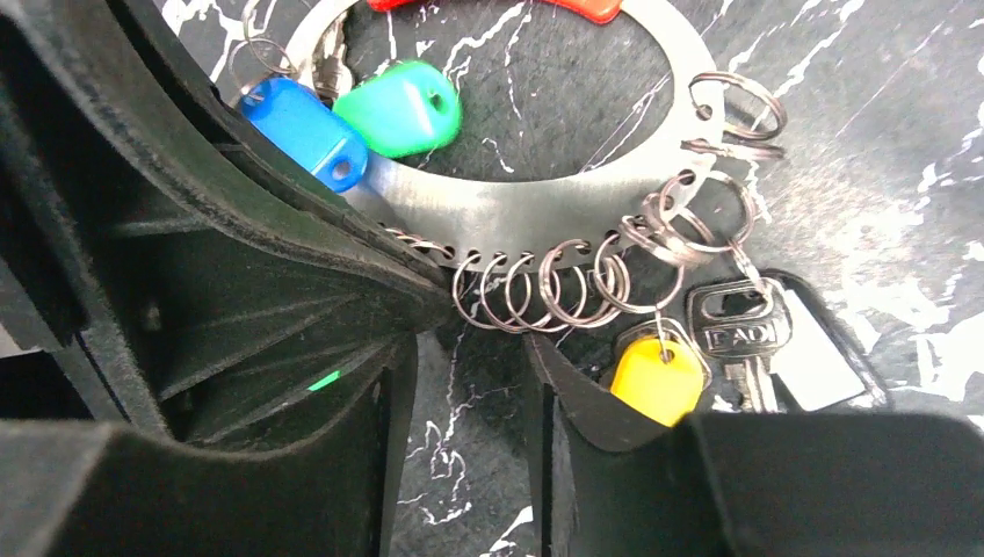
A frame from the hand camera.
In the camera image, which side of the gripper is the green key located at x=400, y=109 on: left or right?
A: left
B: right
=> A
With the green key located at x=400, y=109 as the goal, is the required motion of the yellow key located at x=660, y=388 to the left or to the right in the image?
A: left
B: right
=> A
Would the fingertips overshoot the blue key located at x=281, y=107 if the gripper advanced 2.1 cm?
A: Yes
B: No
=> B
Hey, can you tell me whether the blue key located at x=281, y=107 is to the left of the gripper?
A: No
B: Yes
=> B
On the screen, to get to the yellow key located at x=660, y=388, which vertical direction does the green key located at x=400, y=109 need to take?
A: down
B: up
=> A
